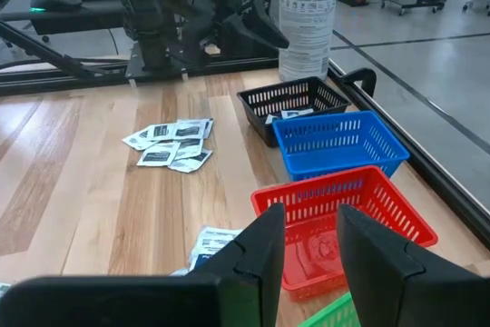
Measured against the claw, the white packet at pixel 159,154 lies left.
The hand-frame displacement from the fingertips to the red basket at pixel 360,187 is 8 cm to the right, 9 cm down and 22 cm forward.
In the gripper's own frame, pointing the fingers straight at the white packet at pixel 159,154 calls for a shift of 20 cm to the left and 9 cm down.
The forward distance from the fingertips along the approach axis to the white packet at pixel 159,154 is 32 cm.
